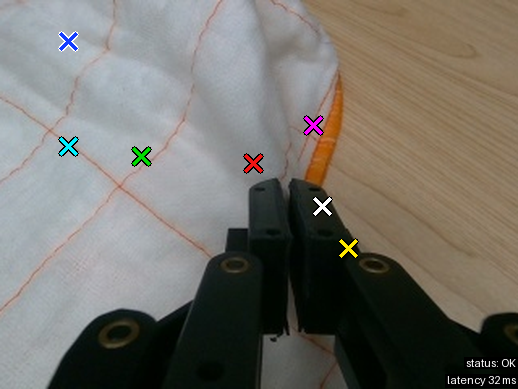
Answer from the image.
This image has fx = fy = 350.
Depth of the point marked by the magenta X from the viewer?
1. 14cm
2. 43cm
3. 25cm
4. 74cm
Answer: 1
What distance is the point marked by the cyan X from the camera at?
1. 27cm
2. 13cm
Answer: 2
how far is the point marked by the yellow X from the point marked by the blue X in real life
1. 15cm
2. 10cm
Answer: 1
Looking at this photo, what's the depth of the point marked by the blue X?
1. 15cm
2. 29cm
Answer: 1
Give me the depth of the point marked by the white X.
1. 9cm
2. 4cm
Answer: 1
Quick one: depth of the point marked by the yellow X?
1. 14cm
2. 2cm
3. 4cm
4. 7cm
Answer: 4
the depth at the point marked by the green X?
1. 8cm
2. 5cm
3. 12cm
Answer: 3
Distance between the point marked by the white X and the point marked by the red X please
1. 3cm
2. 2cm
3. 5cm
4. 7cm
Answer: 1
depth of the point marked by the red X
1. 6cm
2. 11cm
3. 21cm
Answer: 2
